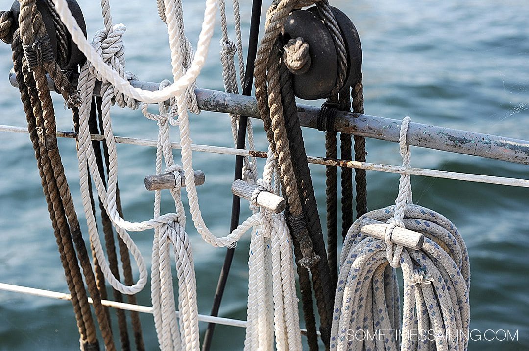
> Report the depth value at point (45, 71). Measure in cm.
160.9 centimetres from the camera.
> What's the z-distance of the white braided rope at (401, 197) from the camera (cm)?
159.1 centimetres.
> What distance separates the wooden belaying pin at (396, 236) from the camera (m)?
The depth is 1.567 metres.
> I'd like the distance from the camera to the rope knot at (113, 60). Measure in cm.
The camera is 164.7 centimetres from the rope knot at (113, 60).
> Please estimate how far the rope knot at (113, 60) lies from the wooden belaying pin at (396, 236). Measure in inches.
Just about 23.8 inches.
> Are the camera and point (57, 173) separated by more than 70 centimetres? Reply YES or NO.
YES
